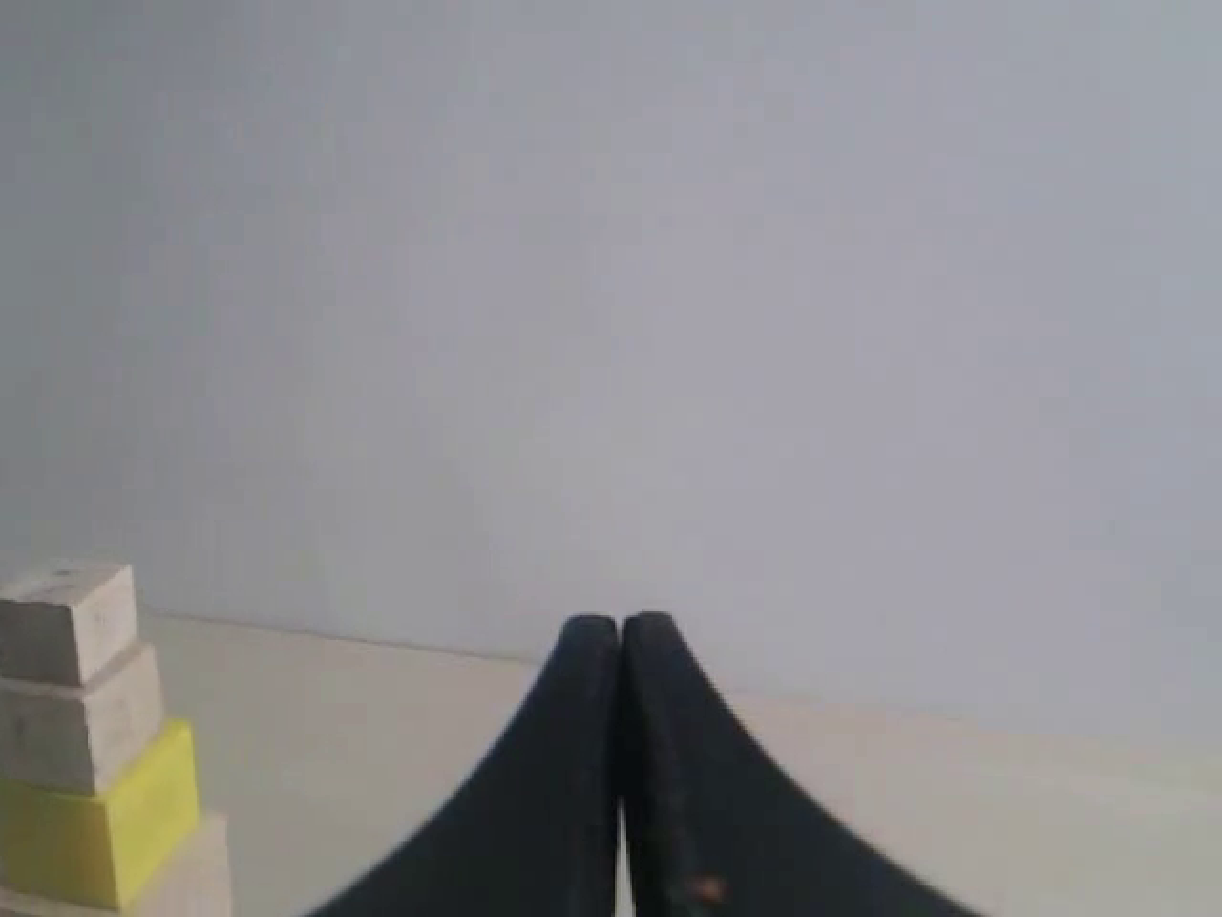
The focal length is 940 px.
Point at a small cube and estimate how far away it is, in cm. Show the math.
Location: (69, 612)
Opposite edges: (68, 564), (68, 684)
Apparent span = 684 - 564 = 120 px
Physical span: about 5.1 cm
Depth = focal length * physical span / apparent span = 940 * 5.1 / 120 = 40.0 cm
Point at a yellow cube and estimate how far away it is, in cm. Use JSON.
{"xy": [69, 849], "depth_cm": 41.6}
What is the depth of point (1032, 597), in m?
0.676
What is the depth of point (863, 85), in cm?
59.9
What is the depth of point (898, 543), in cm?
68.2
